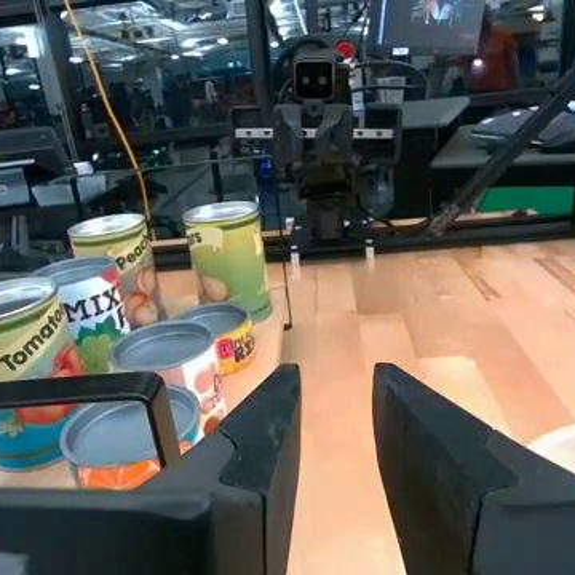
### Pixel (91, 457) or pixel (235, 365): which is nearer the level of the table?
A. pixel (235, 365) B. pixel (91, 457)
A.

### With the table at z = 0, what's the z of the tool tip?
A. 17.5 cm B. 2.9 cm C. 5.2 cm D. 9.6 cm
A.

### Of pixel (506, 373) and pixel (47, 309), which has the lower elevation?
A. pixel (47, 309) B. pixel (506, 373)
B.

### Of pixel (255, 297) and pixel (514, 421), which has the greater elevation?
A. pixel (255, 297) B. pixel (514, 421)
A.

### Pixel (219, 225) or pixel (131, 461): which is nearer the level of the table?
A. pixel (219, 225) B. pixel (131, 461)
B.

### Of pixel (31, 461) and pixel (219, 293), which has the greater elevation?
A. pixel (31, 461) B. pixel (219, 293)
B.

